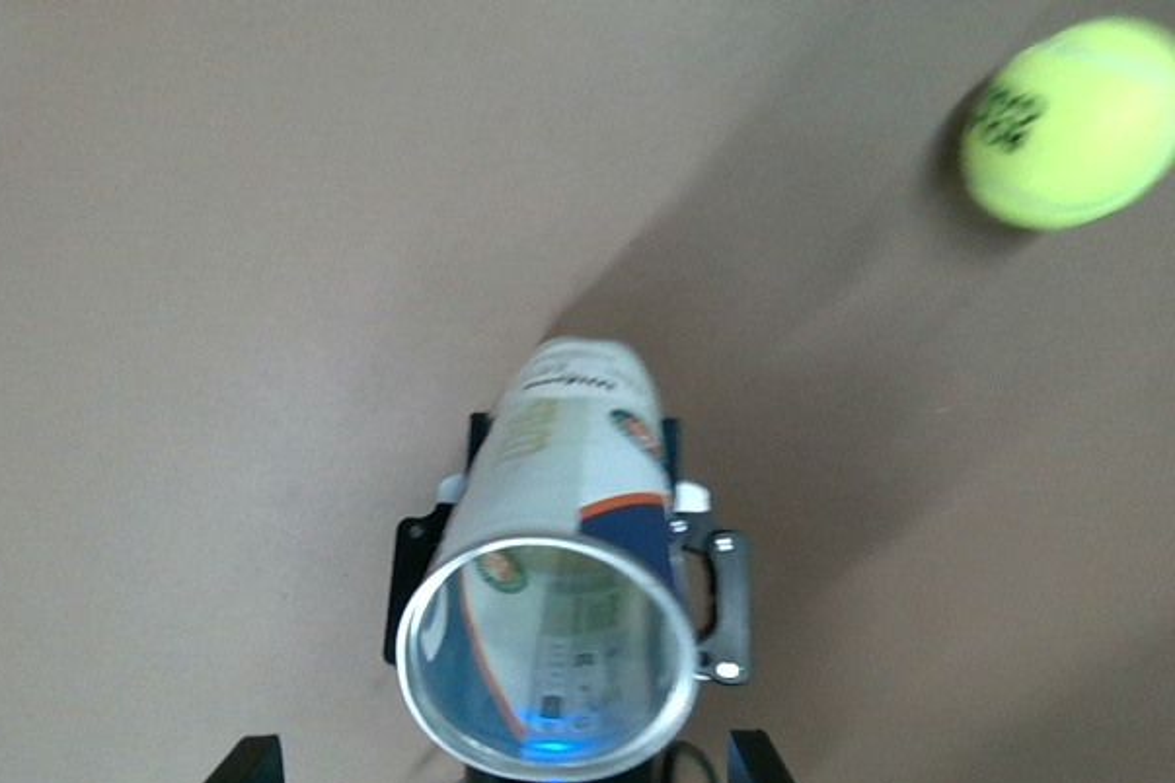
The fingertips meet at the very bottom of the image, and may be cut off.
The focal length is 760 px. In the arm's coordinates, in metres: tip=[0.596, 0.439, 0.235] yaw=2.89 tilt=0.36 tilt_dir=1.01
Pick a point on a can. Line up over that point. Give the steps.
Can: pixel (544, 643)
Going straight down, the gripper lands at: (583, 381)
Offset right in the image: about 0.001 m
Offset up in the image: about -0.024 m
Image right, in the arm's axes = (cos(yaw), sin(yaw)) = (cos(2.89), sin(2.89)) = (-0.969, 0.249)
Image up, in the arm's axes = (-sin(yaw), cos(yaw)) = (-0.249, -0.969)
Move = offset right * image right + offset up * image up = 0.001 * (-0.969, 0.249) + (-0.024) * (-0.249, -0.969) = (0.005, 0.024) m
New position = tip + move = (0.596, 0.439) + (0.005, 0.024) = (0.601, 0.463) m
Length of the move = sqrt(0.005^2 + 0.024^2) = 0.025 m
Lined up already (within 0.02 m)? 0.025 >= 0.02, so no
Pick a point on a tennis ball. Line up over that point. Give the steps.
Tennis ball: pixel (1068, 137)
Going straight down, the gripper lands at: (583, 381)
Offset right in the image: about 0.170 m
Offset up in the image: about 0.114 m
Image right, in the arm's axes = (cos(yaw), sin(yaw)) = (cos(2.89), sin(2.89)) = (-0.969, 0.249)
Image up, in the arm's axes = (-sin(yaw), cos(yaw)) = (-0.249, -0.969)
Move = offset right * image right + offset up * image up = 0.170 * (-0.969, 0.249) + 0.114 * (-0.249, -0.969) = (-0.193, -0.068) m
New position = tip + move = (0.596, 0.439) + (-0.193, -0.068) = (0.403, 0.371) m
Length of the move = sqrt((-0.193)^2 + (-0.068)^2) = 0.205 m
Lined up already (within 0.02 m)? 0.205 >= 0.02, so no
